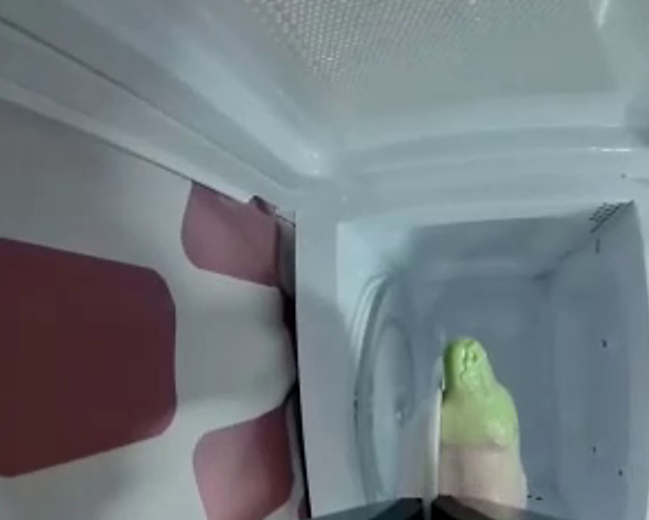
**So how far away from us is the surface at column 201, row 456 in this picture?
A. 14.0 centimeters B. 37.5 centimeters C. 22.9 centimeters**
A

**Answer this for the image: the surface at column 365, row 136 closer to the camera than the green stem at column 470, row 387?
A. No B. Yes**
A

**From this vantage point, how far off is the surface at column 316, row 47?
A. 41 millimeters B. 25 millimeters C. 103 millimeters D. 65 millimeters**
C

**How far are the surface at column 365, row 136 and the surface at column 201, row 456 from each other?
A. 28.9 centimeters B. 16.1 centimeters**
B

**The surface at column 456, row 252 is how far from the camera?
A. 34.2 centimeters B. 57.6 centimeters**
A

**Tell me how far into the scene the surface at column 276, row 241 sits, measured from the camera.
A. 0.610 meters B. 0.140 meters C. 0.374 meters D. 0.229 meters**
D

